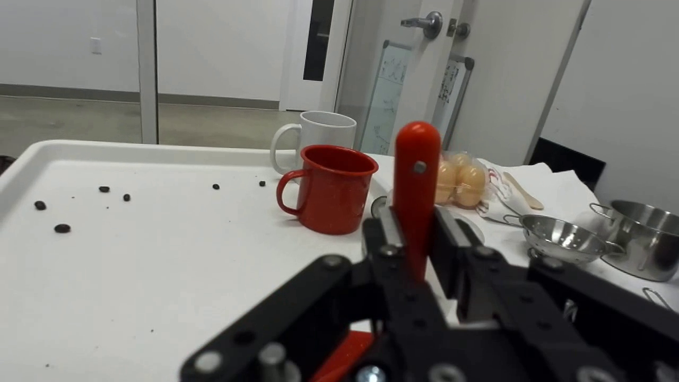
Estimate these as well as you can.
Q1. how far between pixel (499, 17) and the red spoon handle at (417, 169)
[m] Round it.
A1. It's about 1.3 m.

Q2. Quick one: the red spoon handle at (417, 169) nearer the lens than pixel (469, 86)? True or false?
A2. True.

Q3. What's the range from the camera to pixel (499, 17)? [m] Round it.
A3. About 1.2 m from the camera.

Q4. how far is it pixel (469, 86) to pixel (254, 67)
[m] Round it.
A4. I'd say 2.2 m.

Q5. Pixel (383, 20) and pixel (61, 98): distance? [m] Round it.
A5. Looks like 2.4 m.

Q6. how much further back is pixel (254, 67) compared to pixel (453, 263)
[m] Round it.
A6. Looks like 3.0 m.

Q7. What's the range from the camera to pixel (383, 20)? [m] Round it.
A7. 1.7 m from the camera.

